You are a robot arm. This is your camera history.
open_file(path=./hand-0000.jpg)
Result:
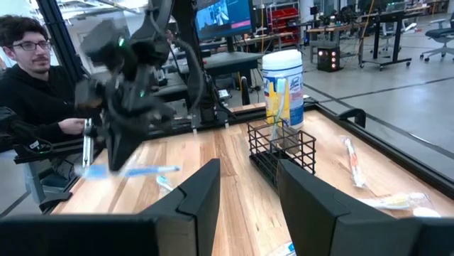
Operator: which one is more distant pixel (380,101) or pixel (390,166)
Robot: pixel (380,101)
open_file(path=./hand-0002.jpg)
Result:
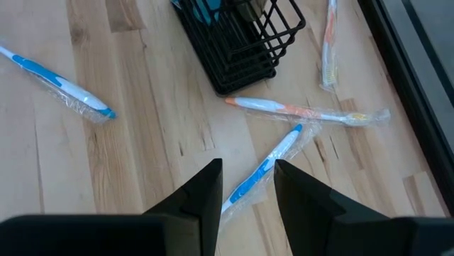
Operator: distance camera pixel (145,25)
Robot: 0.280 meters
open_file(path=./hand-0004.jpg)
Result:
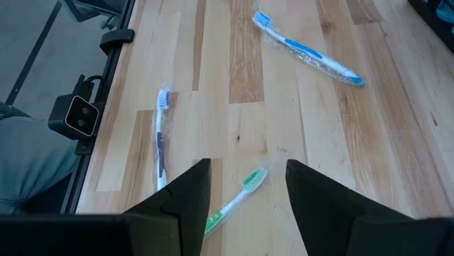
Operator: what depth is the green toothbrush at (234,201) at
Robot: 0.245 meters
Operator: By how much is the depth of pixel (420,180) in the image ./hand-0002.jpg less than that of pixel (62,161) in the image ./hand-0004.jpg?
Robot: 0.344 meters
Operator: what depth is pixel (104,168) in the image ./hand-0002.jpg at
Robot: 0.235 meters
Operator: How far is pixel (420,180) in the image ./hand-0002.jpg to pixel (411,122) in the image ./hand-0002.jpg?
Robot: 0.076 meters
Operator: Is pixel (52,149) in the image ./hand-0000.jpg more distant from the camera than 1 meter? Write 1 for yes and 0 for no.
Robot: 0
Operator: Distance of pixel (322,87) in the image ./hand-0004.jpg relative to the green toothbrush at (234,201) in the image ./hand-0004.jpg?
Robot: 0.178 meters
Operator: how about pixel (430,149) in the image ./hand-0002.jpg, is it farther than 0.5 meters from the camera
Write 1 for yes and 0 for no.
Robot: 0
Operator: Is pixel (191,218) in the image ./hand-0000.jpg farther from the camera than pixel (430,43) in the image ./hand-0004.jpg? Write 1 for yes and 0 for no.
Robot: 0
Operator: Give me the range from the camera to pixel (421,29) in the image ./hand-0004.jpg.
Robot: 0.301 meters
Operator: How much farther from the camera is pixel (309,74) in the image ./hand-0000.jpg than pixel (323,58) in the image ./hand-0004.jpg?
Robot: 4.456 meters
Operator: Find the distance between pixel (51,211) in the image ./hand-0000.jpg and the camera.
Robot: 0.486 meters
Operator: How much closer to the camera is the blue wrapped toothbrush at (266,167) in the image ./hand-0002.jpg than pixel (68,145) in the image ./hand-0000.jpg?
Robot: 0.518 meters
